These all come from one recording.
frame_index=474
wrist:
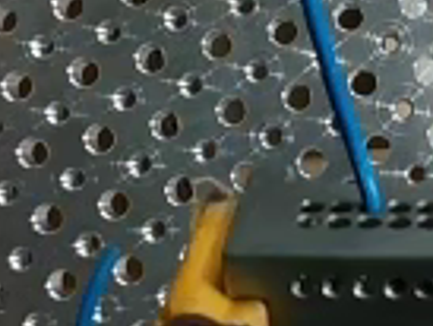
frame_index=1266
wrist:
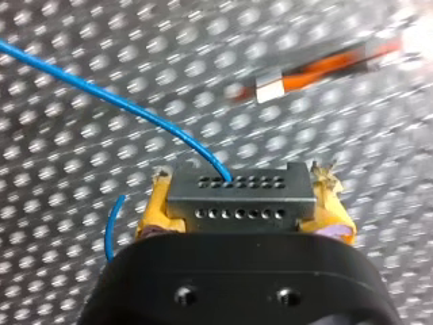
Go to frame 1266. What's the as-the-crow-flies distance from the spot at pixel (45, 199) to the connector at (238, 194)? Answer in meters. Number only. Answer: 0.218
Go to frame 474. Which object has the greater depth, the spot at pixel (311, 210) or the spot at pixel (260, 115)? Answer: spot at pixel (260, 115)
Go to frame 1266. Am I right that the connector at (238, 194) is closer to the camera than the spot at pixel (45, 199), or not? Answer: yes
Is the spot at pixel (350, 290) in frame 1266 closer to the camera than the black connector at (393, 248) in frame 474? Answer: yes
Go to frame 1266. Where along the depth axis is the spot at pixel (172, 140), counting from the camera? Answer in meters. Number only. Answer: 0.276
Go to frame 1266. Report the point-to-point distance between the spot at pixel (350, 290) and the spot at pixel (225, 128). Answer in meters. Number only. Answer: 0.200
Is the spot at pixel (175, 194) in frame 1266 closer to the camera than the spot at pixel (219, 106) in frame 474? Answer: yes
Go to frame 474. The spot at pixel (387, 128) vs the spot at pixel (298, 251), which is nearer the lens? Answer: spot at pixel (298, 251)
